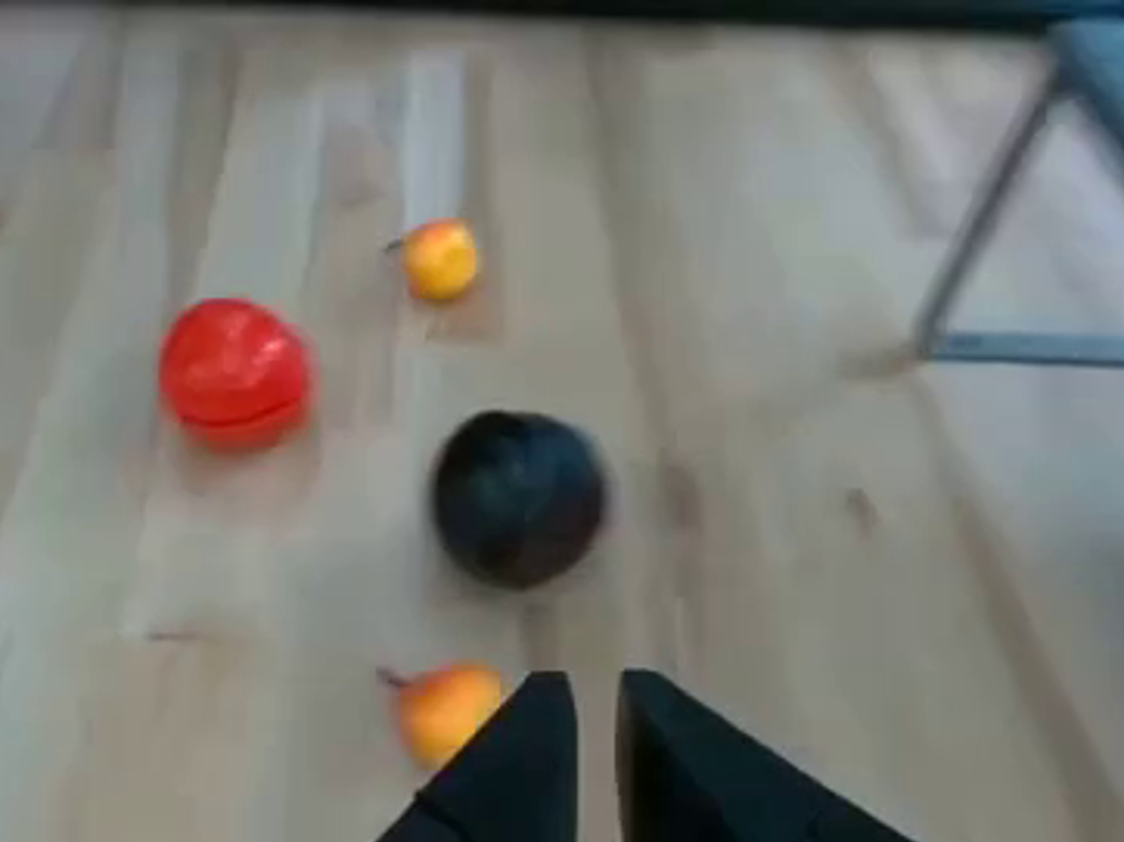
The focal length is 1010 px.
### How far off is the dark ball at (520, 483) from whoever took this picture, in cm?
Maybe 30.7cm.

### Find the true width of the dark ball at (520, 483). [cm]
About 5.4cm, judging by the image.

